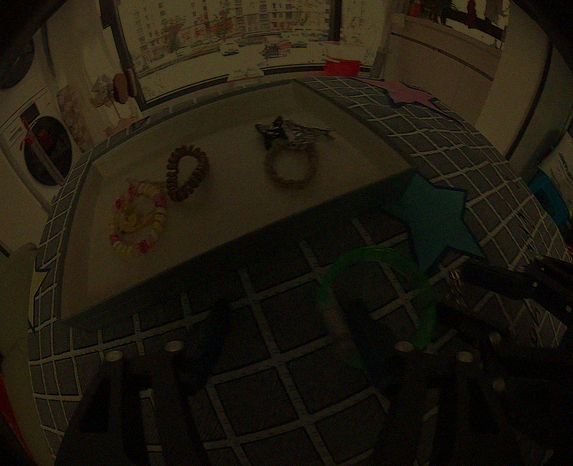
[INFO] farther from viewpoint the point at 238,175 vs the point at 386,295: The point at 238,175.
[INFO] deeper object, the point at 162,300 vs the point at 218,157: The point at 218,157.
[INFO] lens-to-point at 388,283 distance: 13.0 centimetres.
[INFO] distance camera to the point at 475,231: 14.8 centimetres.
